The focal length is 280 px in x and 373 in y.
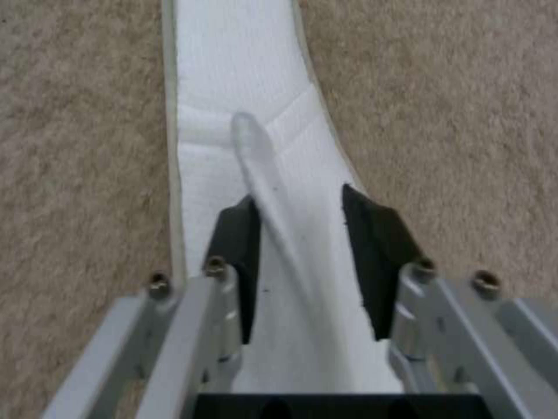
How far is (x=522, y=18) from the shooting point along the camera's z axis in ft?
0.69

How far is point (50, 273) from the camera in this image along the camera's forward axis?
0.13 meters

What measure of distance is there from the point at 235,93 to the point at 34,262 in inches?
4.80

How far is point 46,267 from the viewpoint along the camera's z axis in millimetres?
134

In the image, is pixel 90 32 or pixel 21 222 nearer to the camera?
pixel 21 222

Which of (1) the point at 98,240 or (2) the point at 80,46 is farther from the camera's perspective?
(2) the point at 80,46

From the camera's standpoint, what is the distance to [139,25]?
0.599 feet

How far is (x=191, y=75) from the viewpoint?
0.17 m

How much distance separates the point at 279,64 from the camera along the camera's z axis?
7.07 inches

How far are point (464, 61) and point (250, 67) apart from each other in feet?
0.49

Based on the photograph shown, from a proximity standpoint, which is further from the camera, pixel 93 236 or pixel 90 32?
pixel 90 32

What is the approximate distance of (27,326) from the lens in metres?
0.13

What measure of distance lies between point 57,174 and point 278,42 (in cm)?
14.2

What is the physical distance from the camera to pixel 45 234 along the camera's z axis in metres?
0.14

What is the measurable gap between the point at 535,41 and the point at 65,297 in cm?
32.7

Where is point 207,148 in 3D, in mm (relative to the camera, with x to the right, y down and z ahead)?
(-40, -26, 161)

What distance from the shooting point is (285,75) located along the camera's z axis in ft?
0.58

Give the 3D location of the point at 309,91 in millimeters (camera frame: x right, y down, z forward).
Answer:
(20, -57, 180)

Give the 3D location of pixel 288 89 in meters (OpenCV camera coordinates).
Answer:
(0.007, -0.057, 0.177)

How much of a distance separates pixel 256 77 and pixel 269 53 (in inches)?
0.64

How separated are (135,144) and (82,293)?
0.07 meters
